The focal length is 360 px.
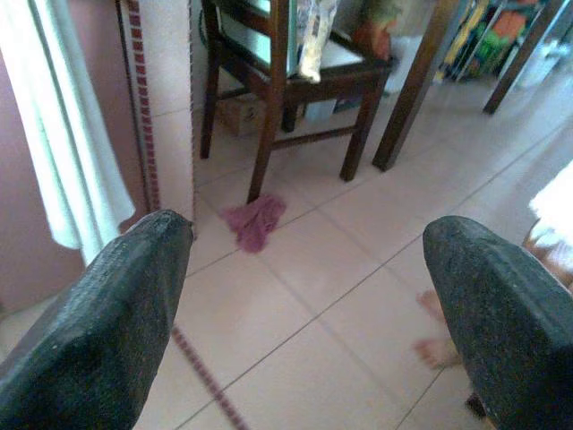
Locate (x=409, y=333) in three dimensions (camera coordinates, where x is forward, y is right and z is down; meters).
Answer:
(0.928, 0.319, 0.321)

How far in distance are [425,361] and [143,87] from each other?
34.73 inches

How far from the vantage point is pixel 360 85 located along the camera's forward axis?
39.61 inches

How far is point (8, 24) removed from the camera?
40.9 centimetres

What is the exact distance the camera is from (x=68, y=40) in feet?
1.47

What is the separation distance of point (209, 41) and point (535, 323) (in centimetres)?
111.4

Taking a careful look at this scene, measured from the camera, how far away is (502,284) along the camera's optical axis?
67 millimetres

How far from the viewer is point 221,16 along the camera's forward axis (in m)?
0.95

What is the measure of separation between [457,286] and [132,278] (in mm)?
70

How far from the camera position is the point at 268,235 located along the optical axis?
3.551ft

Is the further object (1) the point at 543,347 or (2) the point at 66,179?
(2) the point at 66,179

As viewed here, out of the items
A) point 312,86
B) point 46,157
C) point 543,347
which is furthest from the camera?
point 312,86

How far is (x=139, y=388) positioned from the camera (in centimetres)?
6.8

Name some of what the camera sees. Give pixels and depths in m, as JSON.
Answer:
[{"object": "rag", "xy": [255, 219], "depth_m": 1.091}]

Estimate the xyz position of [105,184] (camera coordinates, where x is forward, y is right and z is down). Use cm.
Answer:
(59.5, -30.2, -4.3)

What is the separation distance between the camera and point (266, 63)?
2.891ft

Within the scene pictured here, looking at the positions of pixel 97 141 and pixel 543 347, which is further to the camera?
pixel 97 141

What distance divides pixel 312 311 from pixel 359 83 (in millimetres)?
632
